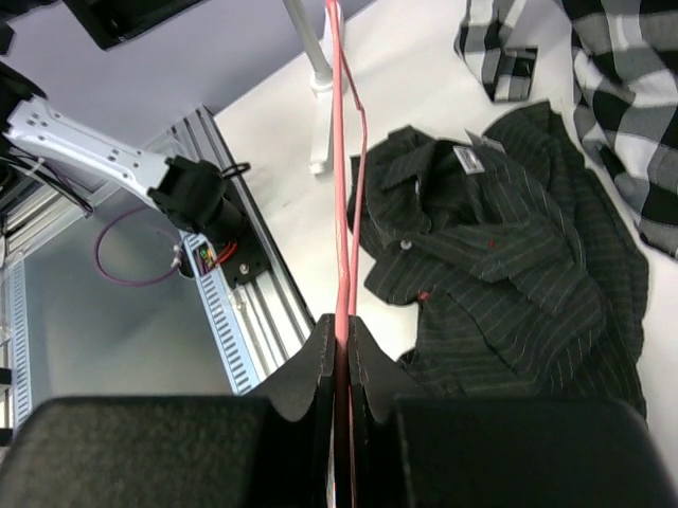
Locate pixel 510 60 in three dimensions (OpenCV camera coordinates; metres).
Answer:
(0.230, -0.273, 0.566)

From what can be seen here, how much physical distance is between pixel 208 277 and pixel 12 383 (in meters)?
0.39

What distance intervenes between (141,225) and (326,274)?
0.37 m

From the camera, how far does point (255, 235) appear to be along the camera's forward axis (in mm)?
612

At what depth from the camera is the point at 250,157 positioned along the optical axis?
2.257 feet

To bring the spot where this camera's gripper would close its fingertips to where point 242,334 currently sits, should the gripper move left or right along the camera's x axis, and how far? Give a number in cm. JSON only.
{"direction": "left", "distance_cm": 13.5}

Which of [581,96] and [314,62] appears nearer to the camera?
[581,96]

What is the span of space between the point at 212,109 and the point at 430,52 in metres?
0.44

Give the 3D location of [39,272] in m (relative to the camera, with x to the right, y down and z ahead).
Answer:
(-0.564, 0.026, 0.762)

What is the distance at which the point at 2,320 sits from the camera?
72.8 cm

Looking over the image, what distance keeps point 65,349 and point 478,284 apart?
653 millimetres

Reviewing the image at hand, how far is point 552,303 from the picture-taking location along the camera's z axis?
0.34m

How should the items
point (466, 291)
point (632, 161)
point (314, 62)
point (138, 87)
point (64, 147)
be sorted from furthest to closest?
point (138, 87)
point (314, 62)
point (64, 147)
point (632, 161)
point (466, 291)

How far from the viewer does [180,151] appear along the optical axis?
0.75m

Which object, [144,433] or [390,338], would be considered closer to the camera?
[144,433]

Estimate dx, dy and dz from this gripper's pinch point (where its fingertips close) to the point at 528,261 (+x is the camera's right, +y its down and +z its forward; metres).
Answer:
(0.161, -0.017, 0.207)

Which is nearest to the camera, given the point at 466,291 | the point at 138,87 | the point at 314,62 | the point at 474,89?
the point at 466,291

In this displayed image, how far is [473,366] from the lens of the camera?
1.255ft

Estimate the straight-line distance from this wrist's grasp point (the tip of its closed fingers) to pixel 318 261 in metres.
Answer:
0.42

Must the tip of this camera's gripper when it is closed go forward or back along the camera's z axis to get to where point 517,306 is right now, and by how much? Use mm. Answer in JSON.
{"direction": "forward", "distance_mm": 205}

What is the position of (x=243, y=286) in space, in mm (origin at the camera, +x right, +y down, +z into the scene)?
(-143, 39, 592)

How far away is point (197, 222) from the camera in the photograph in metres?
0.53

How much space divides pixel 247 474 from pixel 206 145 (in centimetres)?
77.2

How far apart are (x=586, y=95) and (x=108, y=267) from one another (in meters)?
0.74

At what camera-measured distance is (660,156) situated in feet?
1.34

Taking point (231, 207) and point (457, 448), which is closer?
point (457, 448)

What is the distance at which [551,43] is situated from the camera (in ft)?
1.85
